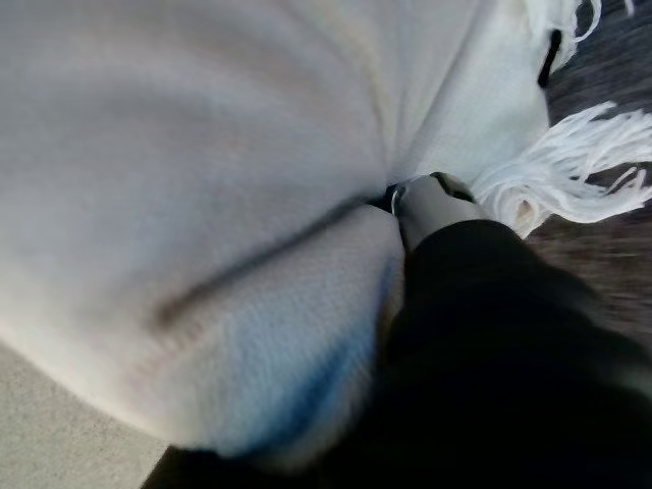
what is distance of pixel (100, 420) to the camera about 0.33 metres
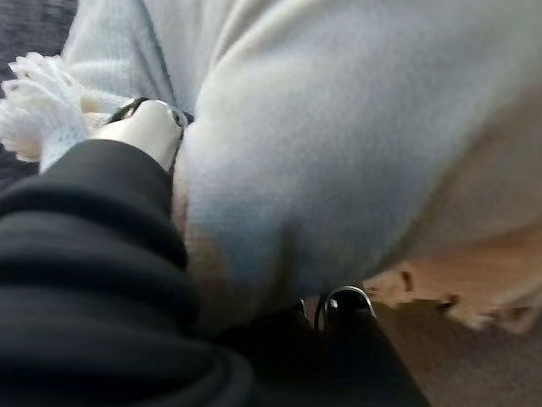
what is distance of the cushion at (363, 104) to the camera about 0.07 metres
